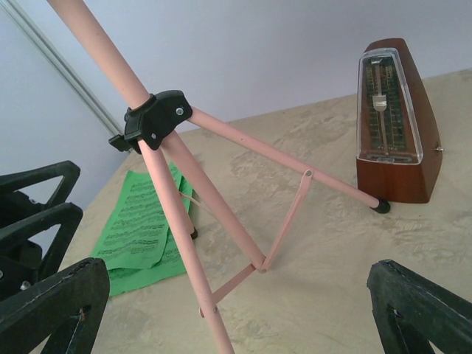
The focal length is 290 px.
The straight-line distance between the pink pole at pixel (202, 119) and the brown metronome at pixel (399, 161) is 259 mm.
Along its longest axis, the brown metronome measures 203 mm.
